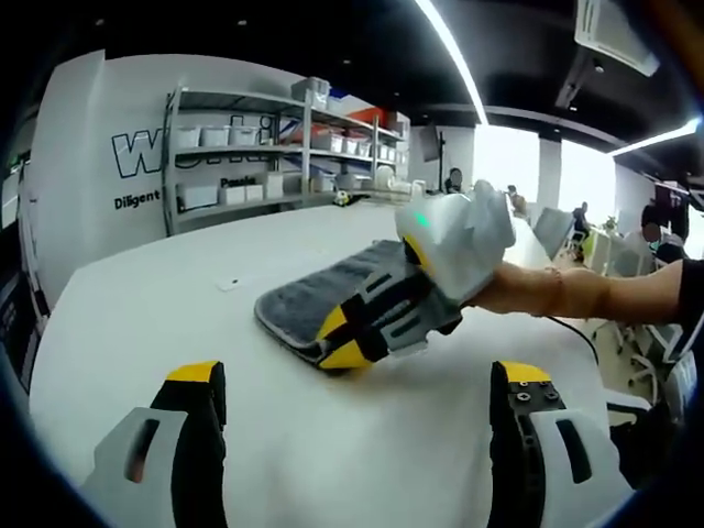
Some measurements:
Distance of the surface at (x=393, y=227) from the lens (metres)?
Approximately 0.856 m.
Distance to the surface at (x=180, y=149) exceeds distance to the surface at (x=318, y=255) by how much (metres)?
Depth difference is 0.786 m.
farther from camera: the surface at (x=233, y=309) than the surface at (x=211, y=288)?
no
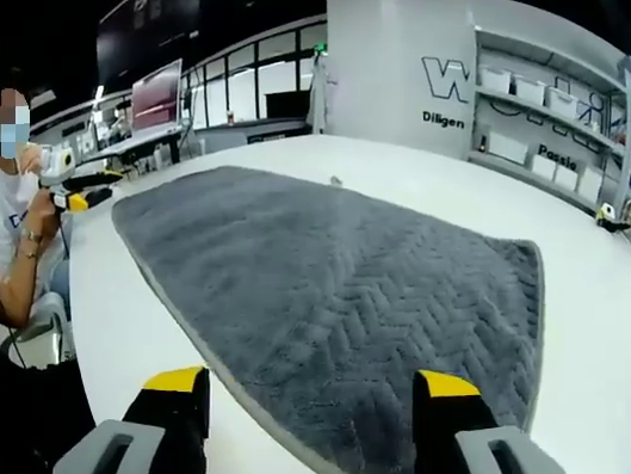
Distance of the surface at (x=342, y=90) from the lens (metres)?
Approximately 2.554 m.
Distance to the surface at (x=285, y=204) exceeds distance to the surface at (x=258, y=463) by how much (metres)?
Depth difference is 0.285 m.
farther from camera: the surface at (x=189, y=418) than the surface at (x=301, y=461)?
no
